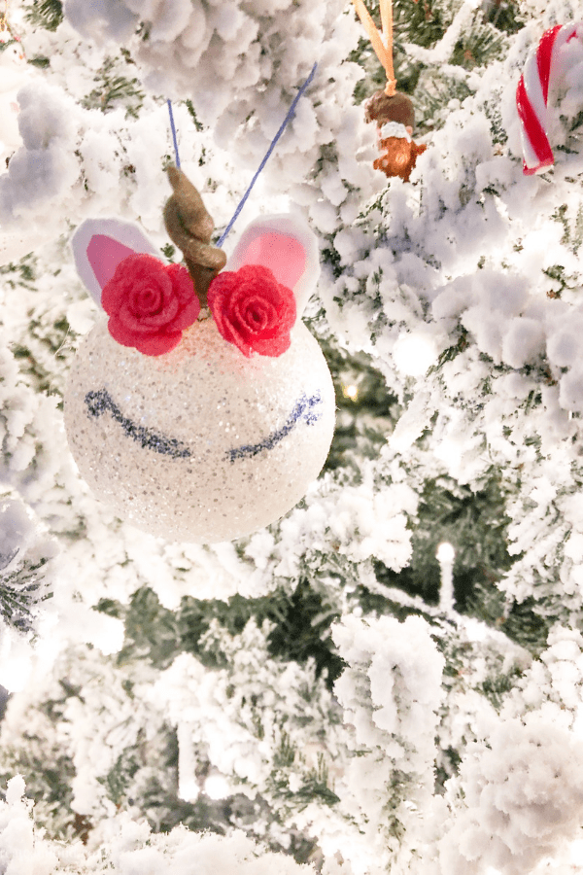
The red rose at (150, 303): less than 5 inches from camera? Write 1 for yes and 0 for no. 0
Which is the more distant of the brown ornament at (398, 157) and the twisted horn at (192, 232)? The brown ornament
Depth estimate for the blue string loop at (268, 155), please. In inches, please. 8.3 inches
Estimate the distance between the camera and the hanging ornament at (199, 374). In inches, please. 8.2 inches
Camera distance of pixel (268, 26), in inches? 7.7 inches
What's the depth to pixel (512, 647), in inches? 14.0 inches
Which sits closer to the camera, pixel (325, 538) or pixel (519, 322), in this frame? Pixel (519, 322)
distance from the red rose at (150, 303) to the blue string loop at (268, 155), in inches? 2.4 inches
